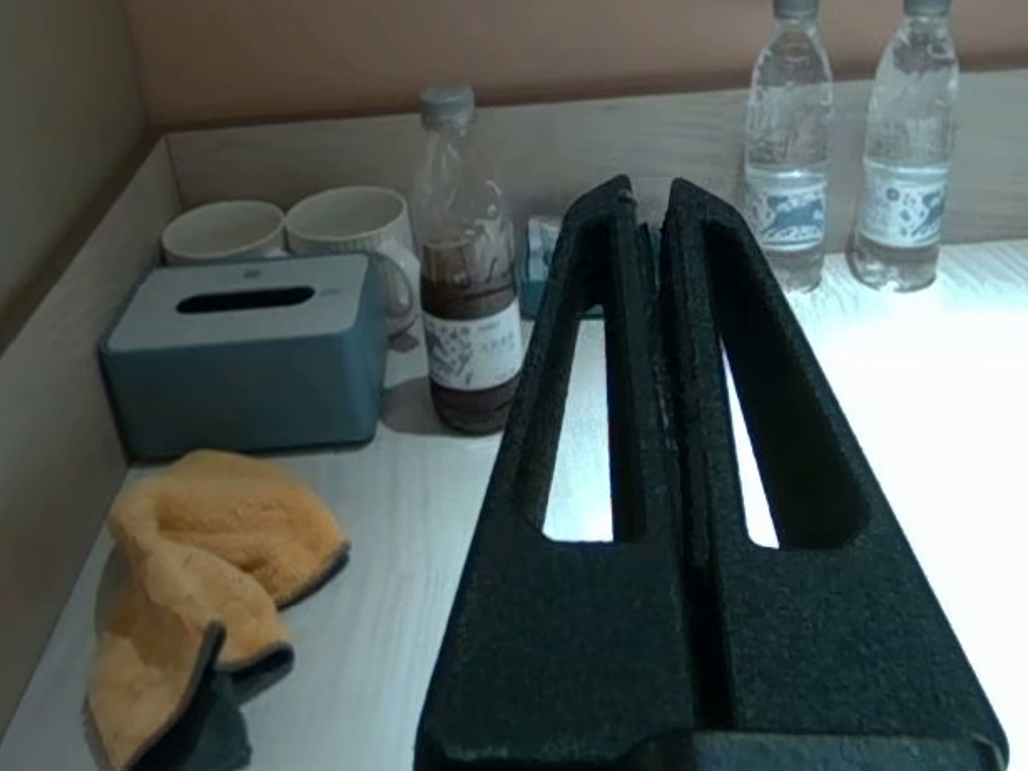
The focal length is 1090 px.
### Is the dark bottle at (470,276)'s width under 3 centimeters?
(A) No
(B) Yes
A

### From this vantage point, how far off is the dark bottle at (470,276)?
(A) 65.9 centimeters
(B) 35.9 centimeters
A

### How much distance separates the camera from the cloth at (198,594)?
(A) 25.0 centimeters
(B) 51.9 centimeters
B

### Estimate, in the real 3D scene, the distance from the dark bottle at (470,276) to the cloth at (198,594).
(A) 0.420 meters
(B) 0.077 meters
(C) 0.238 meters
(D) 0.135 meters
C

